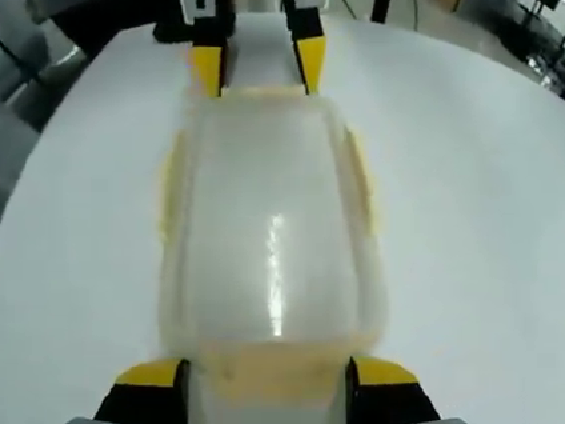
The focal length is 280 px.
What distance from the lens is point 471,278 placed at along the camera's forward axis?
0.481 feet

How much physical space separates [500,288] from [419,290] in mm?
71

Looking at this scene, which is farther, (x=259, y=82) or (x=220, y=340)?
(x=259, y=82)

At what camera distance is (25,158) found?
0.179m

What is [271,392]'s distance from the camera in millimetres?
111

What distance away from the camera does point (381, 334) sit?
129 millimetres

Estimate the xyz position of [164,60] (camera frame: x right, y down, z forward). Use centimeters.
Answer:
(-12.0, -16.1, 24.7)

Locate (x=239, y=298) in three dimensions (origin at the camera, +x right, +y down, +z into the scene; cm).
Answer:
(-2.1, 4.2, 13.3)

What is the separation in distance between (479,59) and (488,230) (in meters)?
0.358

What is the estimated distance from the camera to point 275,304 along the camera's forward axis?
13.3 cm

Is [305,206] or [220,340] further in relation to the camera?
[305,206]

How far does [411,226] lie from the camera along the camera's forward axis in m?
0.163

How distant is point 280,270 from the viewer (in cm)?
14.2

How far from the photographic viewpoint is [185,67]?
23.8 cm

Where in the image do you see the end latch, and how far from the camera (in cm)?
(267, 367), 11.3 cm

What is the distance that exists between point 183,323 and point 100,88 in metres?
0.250

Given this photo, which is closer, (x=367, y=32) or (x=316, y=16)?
(x=316, y=16)

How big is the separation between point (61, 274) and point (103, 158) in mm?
91
